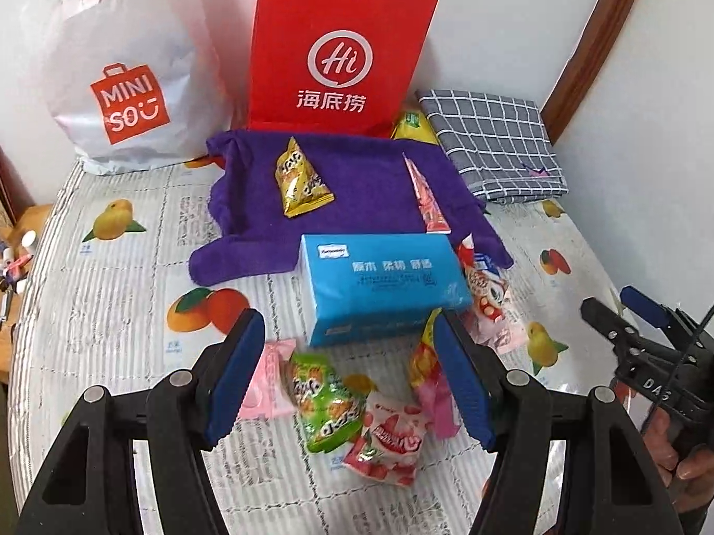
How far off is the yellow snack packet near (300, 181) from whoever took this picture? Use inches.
Maybe 14.4 inches.
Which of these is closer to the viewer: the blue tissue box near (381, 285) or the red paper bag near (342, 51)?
It looks like the blue tissue box is nearer.
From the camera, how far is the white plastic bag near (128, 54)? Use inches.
It's 9.4 inches away.
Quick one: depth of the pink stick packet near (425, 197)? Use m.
The camera is 0.423 meters from the pink stick packet near (425, 197).
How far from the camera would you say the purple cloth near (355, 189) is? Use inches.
It's about 17.0 inches away.
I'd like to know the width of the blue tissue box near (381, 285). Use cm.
I'd put it at 9.6 centimeters.
